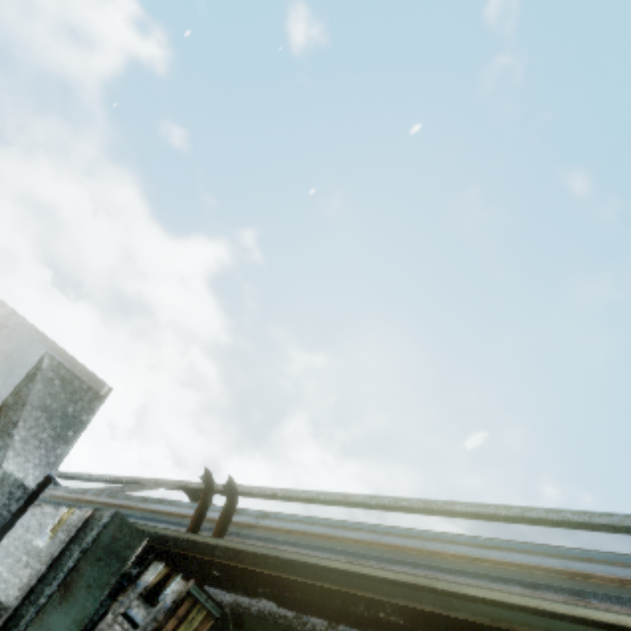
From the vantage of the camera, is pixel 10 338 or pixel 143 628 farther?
pixel 143 628

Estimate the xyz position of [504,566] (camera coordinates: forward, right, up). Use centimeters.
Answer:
(151, 44, -60)

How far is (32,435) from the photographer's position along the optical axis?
174cm

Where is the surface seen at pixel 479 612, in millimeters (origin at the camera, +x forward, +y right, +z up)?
(1155, 293, -545)

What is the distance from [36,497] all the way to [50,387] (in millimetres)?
562

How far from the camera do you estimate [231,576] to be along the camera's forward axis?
6.82 metres

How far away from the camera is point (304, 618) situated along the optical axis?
23.8 feet

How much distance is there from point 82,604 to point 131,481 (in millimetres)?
2769

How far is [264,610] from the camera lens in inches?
303

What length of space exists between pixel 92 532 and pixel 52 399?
646 millimetres

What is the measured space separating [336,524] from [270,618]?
6.39m

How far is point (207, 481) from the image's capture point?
202 centimetres

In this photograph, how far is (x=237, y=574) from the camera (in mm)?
6724

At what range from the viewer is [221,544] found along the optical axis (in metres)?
1.63

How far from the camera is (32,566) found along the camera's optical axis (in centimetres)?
197

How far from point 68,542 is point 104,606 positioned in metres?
10.2

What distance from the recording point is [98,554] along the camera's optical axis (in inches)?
72.1

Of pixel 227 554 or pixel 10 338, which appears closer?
pixel 10 338

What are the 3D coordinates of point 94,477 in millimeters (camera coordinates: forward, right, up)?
(4855, -1792, -1313)

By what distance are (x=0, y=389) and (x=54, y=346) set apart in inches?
5.7
